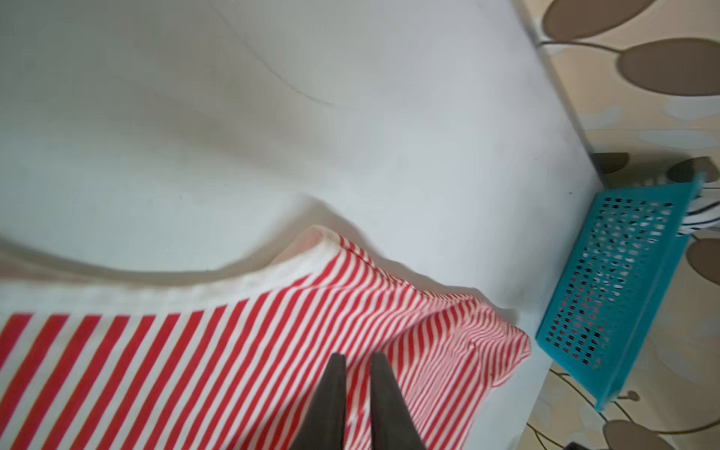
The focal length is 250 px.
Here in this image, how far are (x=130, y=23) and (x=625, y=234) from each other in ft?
1.914

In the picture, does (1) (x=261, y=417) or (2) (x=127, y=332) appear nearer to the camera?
(2) (x=127, y=332)

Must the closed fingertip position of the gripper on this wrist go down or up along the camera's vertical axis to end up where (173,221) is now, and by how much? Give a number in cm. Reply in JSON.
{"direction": "up", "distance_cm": 5.2}

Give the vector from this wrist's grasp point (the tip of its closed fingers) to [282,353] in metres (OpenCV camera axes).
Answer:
(-0.049, 0.028, 0.070)

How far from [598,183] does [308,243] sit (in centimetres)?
53.0

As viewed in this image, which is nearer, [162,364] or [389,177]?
[162,364]

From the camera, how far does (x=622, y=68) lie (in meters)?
0.270

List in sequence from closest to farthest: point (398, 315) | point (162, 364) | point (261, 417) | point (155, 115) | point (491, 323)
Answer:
1. point (155, 115)
2. point (162, 364)
3. point (261, 417)
4. point (398, 315)
5. point (491, 323)

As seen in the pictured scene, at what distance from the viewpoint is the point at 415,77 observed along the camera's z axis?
17.0 cm

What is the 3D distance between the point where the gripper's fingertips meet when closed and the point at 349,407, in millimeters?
141

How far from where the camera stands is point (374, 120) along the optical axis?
0.528ft

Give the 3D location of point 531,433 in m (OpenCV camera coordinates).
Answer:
(0.423, 0.481, 0.616)

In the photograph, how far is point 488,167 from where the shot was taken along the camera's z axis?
0.795ft

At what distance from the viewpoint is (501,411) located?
451 mm

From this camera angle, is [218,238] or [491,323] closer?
[218,238]

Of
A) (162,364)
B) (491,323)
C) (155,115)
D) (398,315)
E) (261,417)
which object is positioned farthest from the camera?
(491,323)

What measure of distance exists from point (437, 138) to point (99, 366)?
0.760 feet

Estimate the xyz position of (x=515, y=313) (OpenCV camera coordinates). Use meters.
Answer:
(0.230, 0.123, 0.370)

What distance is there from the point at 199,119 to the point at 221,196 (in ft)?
0.109

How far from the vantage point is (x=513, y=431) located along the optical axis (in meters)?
0.529

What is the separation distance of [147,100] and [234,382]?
0.146 metres

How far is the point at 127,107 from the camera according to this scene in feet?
0.326

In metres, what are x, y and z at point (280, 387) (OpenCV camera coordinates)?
(-0.054, 0.104, 0.170)

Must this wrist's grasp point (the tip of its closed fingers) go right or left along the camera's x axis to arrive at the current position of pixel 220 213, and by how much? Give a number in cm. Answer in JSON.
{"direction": "left", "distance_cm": 6.9}

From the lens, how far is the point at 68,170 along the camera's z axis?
95 millimetres

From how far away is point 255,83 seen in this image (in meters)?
0.121

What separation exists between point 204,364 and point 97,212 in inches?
3.49
